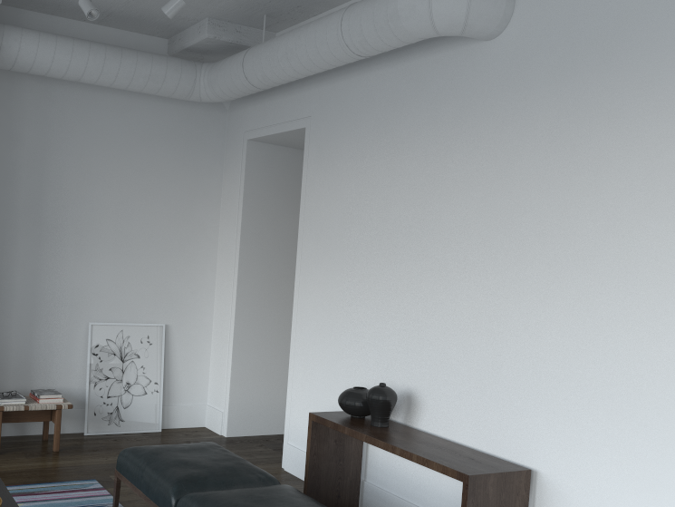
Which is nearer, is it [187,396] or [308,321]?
[308,321]

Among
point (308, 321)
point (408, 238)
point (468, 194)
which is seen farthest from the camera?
point (308, 321)

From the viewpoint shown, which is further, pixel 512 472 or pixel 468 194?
pixel 468 194

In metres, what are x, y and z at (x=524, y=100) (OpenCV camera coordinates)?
(0.90, -0.74, 3.98)

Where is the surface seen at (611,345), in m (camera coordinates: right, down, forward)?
(1.15, 0.39, 3.46)

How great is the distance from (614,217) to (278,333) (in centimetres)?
376

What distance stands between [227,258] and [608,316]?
383 cm

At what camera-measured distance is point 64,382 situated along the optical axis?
619 centimetres

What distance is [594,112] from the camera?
3.62 metres

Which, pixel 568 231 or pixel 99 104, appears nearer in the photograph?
pixel 568 231

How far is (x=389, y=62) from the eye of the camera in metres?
4.94

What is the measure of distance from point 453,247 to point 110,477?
106 inches

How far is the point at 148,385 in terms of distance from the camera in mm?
6489

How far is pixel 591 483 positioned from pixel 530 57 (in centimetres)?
199

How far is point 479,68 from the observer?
4.26m

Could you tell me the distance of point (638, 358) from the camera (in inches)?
132

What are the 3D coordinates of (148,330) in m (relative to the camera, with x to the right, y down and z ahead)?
(-1.56, 0.63, 6.52)

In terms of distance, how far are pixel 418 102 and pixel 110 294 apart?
10.1 ft

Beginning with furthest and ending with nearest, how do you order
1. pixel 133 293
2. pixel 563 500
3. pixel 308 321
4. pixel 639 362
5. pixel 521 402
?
pixel 133 293 > pixel 308 321 > pixel 521 402 > pixel 563 500 > pixel 639 362

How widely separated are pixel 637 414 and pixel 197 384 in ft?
14.0

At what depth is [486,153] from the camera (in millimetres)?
4171

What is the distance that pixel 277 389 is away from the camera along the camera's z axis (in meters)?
6.77

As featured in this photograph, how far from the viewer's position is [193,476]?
12.1 ft
